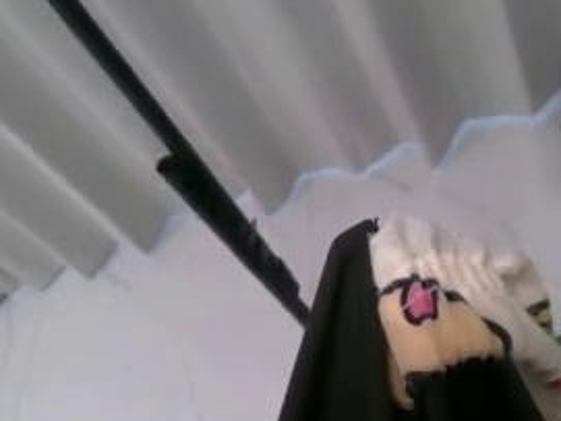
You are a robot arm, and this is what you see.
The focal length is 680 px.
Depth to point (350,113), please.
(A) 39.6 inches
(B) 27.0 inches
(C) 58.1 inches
C
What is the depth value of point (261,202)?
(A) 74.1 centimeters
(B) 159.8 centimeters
B
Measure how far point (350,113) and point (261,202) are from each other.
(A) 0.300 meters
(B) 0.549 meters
A
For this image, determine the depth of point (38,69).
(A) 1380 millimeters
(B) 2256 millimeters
A
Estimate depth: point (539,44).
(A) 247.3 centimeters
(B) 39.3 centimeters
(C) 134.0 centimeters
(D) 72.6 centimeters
C
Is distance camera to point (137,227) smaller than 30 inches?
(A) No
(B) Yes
A
